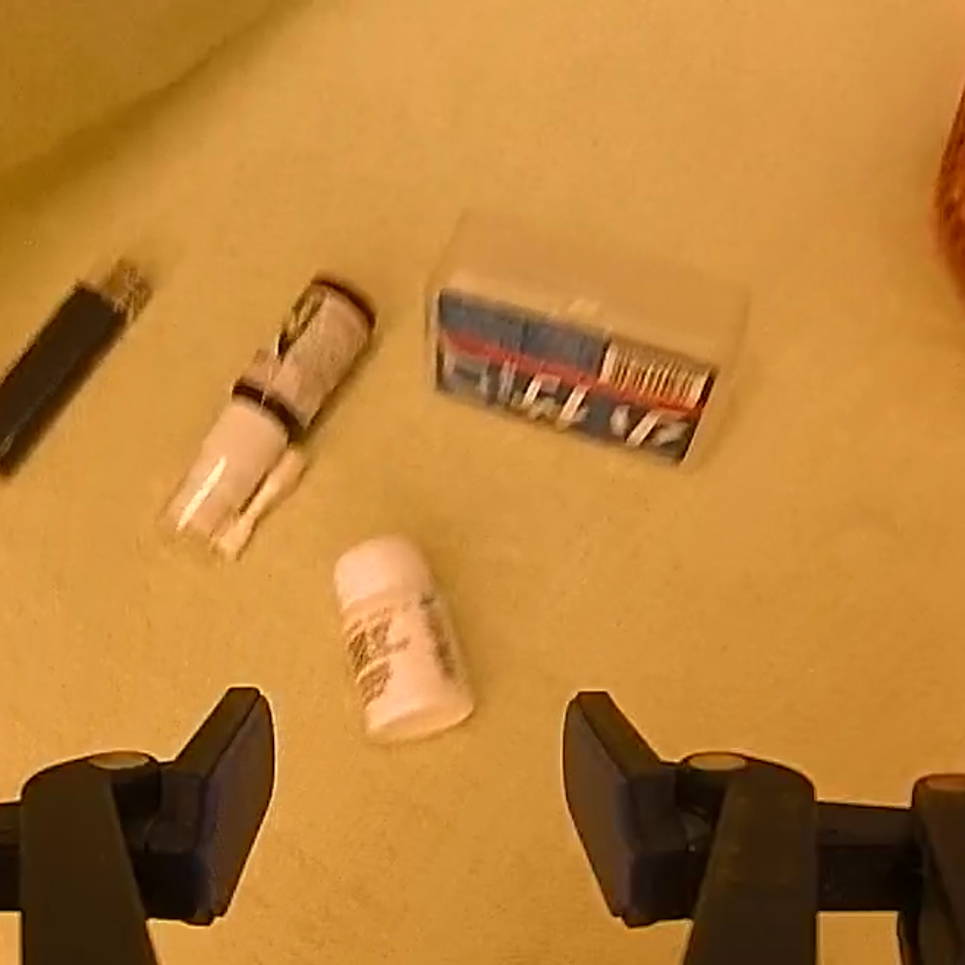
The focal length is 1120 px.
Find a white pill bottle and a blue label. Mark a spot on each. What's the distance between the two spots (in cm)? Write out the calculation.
White pill bottle: at (402, 640), depth ≈ 27.0 cm
Blue label: at (582, 368), depth ≈ 28.3 cm
Difference in the image plane ≈ 8.1 cm
Depth difference = 28.3 − 27.0 = 1.3 cm
Distance = √(difference in the image plane² + depth difference²) = √(8.1² + 1.3²) = 8.2 cm
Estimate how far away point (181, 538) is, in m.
0.311
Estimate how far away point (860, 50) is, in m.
0.415
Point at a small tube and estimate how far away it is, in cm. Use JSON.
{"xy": [282, 383], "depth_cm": 30.5}
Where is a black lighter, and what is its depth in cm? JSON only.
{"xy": [54, 376], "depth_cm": 33.0}
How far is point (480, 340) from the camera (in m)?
0.286
